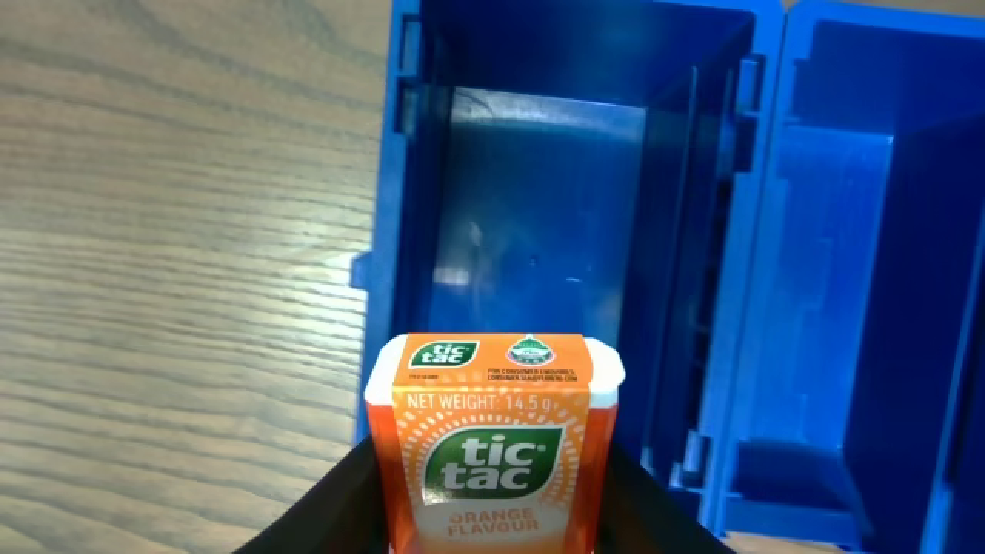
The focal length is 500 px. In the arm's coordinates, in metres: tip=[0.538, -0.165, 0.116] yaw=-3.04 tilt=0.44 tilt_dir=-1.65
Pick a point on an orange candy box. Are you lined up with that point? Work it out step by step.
Orange candy box: pixel (496, 439)
Where the gripper would land: (482, 462)
Offset right in the image ≈ 0.001 m
Offset up in the image ≈ 0.012 m
Image right, in the arm's axes = (cos(yaw), sin(yaw)) = (cos(-3.04), sin(-3.04)) = (-0.995, -0.101)
Image up, in the arm's axes = (-sin(yaw), cos(yaw)) = (0.101, -0.995)
Move = offset right * image right + offset up * image up = 0.001 * (-0.995, -0.101) + 0.012 * (0.101, -0.995) = (0.000, -0.012) m
Goal = tip + move = (0.538, -0.165) + (0.000, -0.012) = (0.538, -0.177) m
Distance to move = sqrt(0.000^2 + (-0.012)^2) = 0.012 m
Lined up (within 0.02 m)? 0.012 < 0.02, so yes
